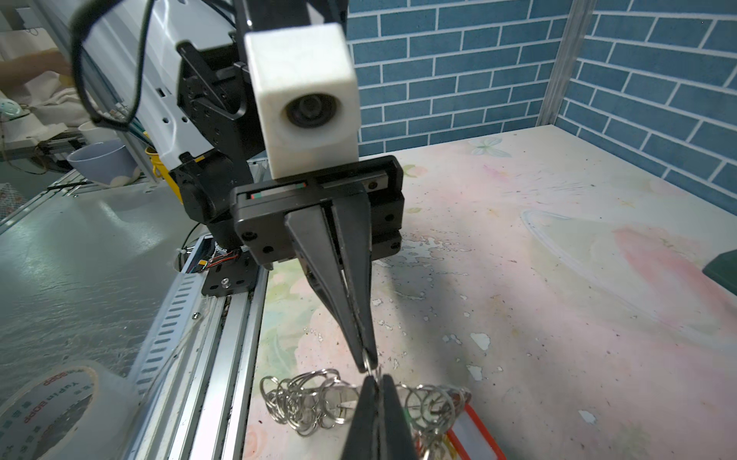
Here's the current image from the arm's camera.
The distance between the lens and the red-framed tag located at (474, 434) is 8.9 inches.
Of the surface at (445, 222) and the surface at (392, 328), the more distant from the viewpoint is the surface at (445, 222).
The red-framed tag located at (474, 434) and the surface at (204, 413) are 10.2 inches apart.
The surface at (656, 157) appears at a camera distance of 20.0 inches.
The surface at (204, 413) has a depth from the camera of 10.1 inches.
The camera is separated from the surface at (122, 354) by 12.1 inches.
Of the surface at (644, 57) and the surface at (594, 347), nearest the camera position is the surface at (594, 347).
